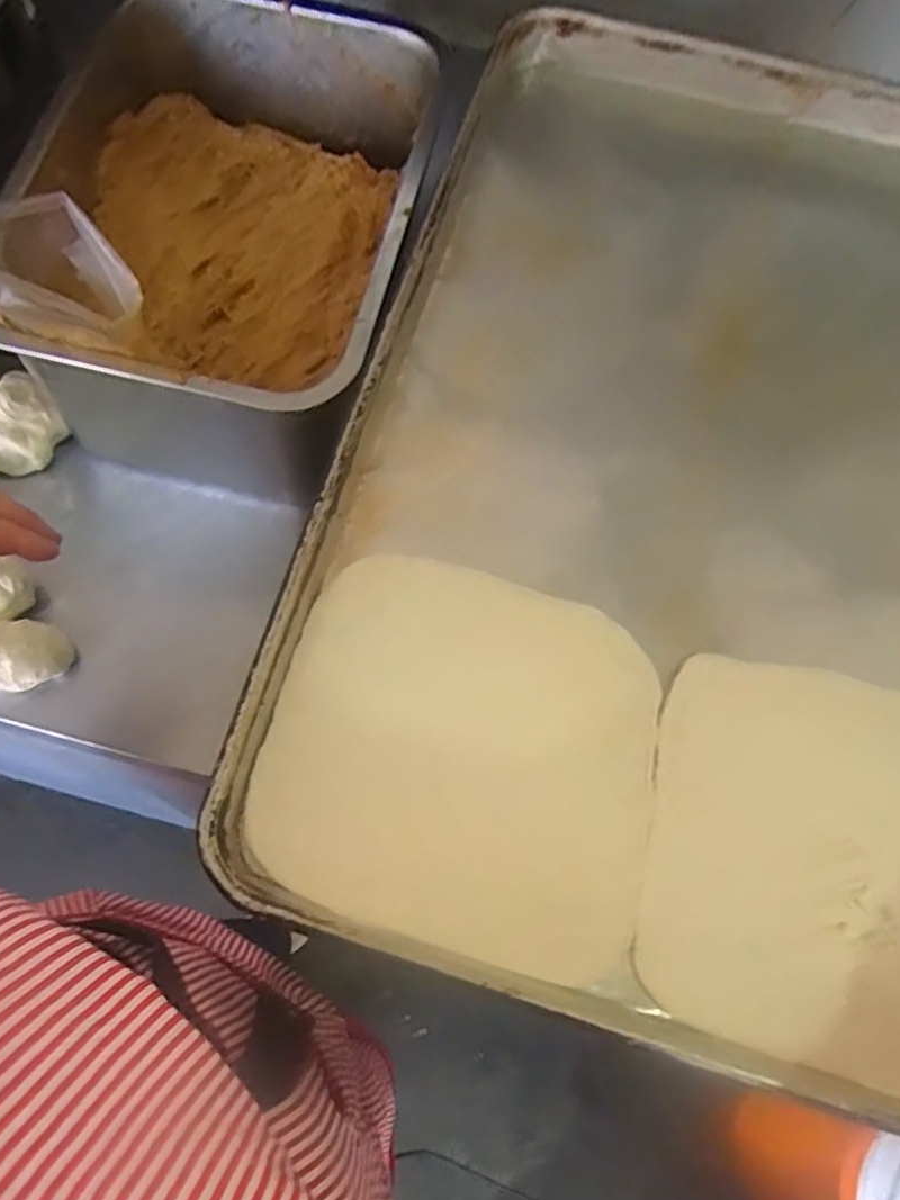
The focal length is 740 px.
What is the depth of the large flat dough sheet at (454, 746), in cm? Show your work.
Opposite edges: (276, 703), (647, 823)
Real span ~ 19.3 cm
Span in pixels = sqrt((647 - 276)**2 + (823 - 703)**2) = 390 px
Distance from the camera = focal length * real span / span in pixels = 740 * 19.3 / 390 = 36.6 cm
